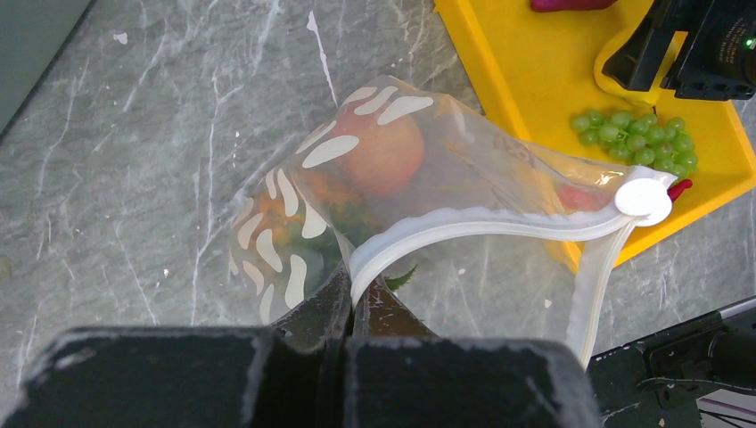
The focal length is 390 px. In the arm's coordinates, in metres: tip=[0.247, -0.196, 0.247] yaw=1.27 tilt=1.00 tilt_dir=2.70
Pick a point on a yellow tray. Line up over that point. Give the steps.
Yellow tray: pixel (529, 51)
Where the gripper would land: (319, 257)
Error right in the picture ≈ 0.226 m
Error up in the picture ≈ 0.234 m
Picture right, in the arm's axes = (cos(yaw), sin(yaw)) = (cos(1.27), sin(1.27)) = (0.296, 0.955)
Picture up, in the arm's axes = (-sin(yaw), cos(yaw)) = (-0.955, 0.296)
Move = error right * picture right + error up * picture up = 0.226 * (0.296, 0.955) + 0.234 * (-0.955, 0.296) = (-0.157, 0.285) m
New position = tip + move = (0.247, -0.196) + (-0.157, 0.285) = (0.090, 0.089) m
Length of the move = sqrt((-0.157)^2 + 0.285^2) = 0.325 m
Lined up to begin with (within 0.02 m)? 0.325 >= 0.02, so no
